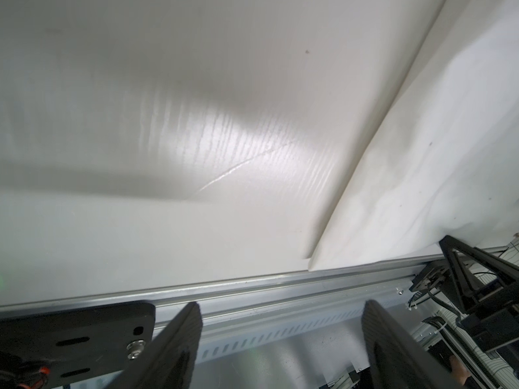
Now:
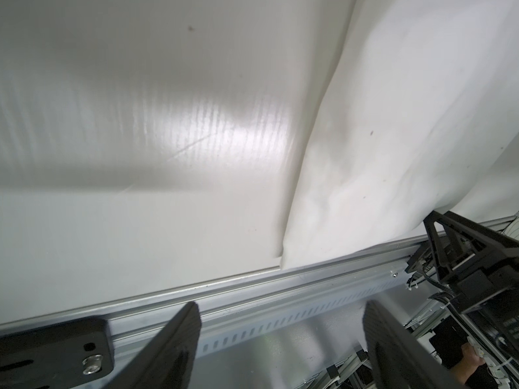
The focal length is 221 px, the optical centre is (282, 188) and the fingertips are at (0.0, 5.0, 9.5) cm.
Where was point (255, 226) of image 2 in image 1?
[298, 225]
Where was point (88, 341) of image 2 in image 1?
[138, 325]
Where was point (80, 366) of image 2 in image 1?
[126, 350]
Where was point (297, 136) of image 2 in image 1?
[352, 147]
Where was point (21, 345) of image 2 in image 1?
[82, 321]
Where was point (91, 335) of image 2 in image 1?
[143, 319]
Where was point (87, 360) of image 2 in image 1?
[131, 345]
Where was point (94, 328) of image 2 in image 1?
[147, 312]
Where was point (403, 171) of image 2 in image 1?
[438, 186]
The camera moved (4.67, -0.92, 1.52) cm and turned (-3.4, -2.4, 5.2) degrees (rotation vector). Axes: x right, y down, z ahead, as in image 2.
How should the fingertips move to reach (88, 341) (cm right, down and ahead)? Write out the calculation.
In image 1: (138, 325)
Lens distortion: small
Without the rotation = (138, 325) rotated by (3.4, 2.4, -5.2) degrees = (167, 316)
Disparity in x = 167 - 88 = 79 px
Pixels from centre = 167 - 282 = -115 px
Depth = (focal length * move right - pixels from centre * move ahead) / disparity = (221 * 4.67 - (-115) * 1.52) / 79 = (1032.07 - (-174.8)) / 79 = 1206.87 / 79 = 15.3 cm
Right of the camera ≈ -13.5 cm
Down from the camera ≈ 10.1 cm
From the fingertips = (right, down, depth) - fingertips = (-13.5, 10.1, 15.3) - (0.0, 5.0, 9.5) = (-13.5, 5.1, 5.8) cm
Between the fingers? no
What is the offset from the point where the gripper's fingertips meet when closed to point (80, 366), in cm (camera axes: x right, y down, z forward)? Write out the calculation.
In image 1: (126, 350)
Lens distortion: small
Without the rotation = (126, 350) rotated by (3.4, 2.4, -5.2) degrees = (159, 339)
Disparity in x = 159 - 80 = 79 px
Pixels from centre = 159 - 282 = -123 px
Depth = (focal length * move right - pixels from centre * move ahead) / disparity = (221 * 4.67 - (-123) * 1.52) / 79 = (1032.07 - (-186.96)) / 79 = 1219.03 / 79 = 15.4 cm
Right of the camera ≈ -14.1 cm
Down from the camera ≈ 11.7 cm
From the fingertips = (right, down, depth) - fingertips = (-14.1, 11.7, 15.4) - (0.0, 5.0, 9.5) = (-14.1, 6.7, 5.9) cm
Between the fingers? no
